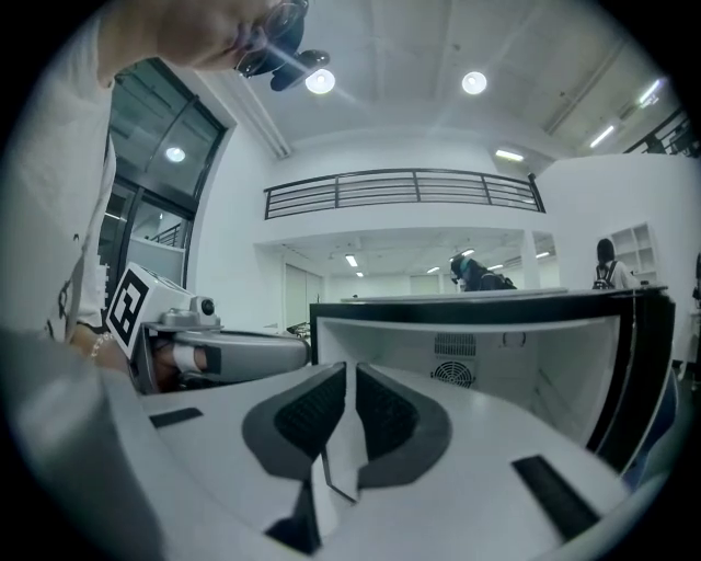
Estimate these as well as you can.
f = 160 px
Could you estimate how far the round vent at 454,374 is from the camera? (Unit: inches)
Somewhere near 11.6 in.
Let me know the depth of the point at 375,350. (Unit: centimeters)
I'd say 38.5 cm.
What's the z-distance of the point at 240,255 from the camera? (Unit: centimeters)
Roughly 262.4 cm from the viewpoint.
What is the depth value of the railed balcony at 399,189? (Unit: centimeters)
Maybe 292.2 cm.
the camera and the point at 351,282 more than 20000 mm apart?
No
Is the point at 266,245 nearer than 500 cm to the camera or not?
Yes
